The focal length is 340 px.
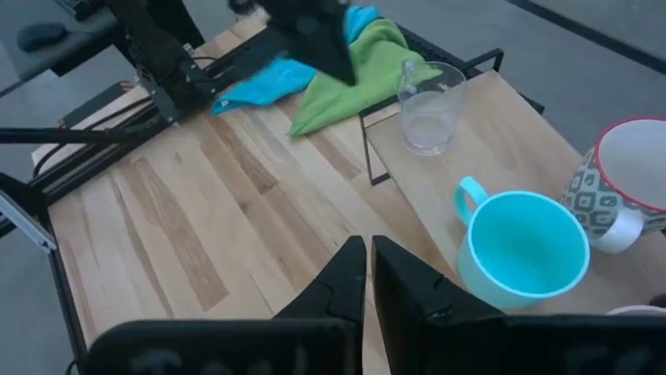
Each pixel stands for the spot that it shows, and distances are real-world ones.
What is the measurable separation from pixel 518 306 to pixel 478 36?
194.6cm

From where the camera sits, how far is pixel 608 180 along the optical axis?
258 millimetres

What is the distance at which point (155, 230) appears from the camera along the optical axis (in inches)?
24.29

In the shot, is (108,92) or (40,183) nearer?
(40,183)

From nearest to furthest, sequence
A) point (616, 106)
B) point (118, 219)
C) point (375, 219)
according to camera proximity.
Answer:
point (375, 219) < point (118, 219) < point (616, 106)

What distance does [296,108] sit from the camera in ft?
2.257

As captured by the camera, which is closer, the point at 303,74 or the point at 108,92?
the point at 303,74

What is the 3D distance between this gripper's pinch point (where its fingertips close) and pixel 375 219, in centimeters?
44.3

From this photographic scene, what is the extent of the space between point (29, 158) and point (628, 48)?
94.48 inches

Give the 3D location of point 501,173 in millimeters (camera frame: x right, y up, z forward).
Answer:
(191, 19, 386)

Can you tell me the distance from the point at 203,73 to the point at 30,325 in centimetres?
160.0

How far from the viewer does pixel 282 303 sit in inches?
20.22

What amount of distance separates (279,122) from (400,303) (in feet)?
2.103

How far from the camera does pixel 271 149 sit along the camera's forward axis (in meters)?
0.652

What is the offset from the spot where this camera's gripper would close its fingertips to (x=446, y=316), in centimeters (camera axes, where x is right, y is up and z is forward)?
(0.9, -0.3, -5.1)

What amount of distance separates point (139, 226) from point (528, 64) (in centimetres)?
186.0

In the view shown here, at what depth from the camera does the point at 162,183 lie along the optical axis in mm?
665

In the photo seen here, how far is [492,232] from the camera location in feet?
1.033

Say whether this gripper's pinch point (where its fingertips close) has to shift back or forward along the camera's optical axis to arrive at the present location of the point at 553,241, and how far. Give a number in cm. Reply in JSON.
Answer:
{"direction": "forward", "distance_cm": 17.1}

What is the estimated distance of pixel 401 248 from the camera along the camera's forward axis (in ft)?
0.301

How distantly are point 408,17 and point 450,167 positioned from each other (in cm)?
196.6

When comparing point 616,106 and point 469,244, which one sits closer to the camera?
point 469,244

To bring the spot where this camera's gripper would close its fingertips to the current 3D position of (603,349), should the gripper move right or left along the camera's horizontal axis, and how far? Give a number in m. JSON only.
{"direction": "right", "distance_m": 0.018}

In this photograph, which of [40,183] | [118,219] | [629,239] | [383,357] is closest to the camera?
[629,239]

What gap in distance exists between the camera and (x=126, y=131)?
0.695 m

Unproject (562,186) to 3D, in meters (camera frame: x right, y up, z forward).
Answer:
(0.250, 0.004, 0.367)

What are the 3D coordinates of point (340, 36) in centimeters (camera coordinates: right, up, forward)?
(0.6, 14.9, 32.7)
